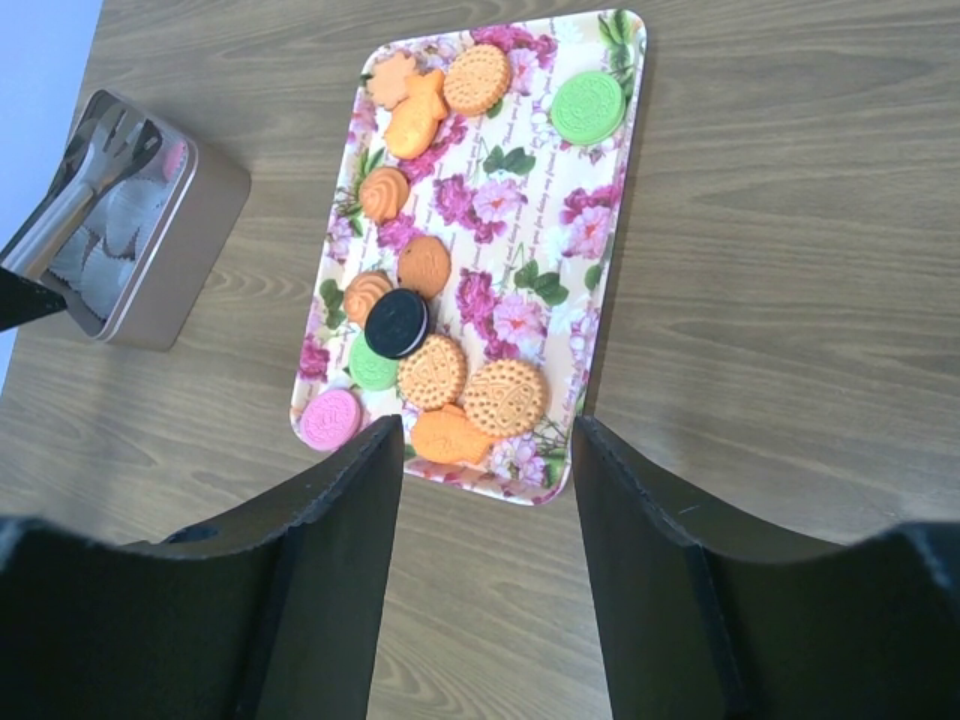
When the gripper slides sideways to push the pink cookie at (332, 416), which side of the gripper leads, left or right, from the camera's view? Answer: Left.
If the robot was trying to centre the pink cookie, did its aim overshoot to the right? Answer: Yes.
